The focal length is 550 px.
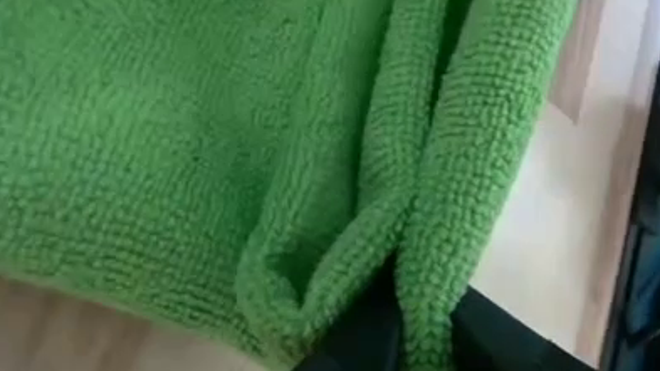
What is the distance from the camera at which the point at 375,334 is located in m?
0.077

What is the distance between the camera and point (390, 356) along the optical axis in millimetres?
71

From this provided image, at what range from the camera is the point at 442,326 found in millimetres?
85

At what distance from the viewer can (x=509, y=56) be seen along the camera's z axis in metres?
0.109

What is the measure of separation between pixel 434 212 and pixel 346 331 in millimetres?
31

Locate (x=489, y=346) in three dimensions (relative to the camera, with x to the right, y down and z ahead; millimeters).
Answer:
(22, 22, 72)

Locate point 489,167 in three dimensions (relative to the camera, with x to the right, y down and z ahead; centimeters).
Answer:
(3.0, -0.3, 10.1)

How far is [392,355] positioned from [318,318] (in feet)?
0.087

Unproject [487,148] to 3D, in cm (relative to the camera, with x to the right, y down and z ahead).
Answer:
(3.0, -0.7, 10.3)

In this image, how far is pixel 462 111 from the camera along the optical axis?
0.107m

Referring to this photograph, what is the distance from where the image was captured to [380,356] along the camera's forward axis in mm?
70

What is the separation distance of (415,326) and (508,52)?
6.0 centimetres

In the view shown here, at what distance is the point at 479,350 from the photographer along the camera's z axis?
0.072 meters

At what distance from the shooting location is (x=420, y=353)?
0.272ft

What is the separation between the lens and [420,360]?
0.271 feet
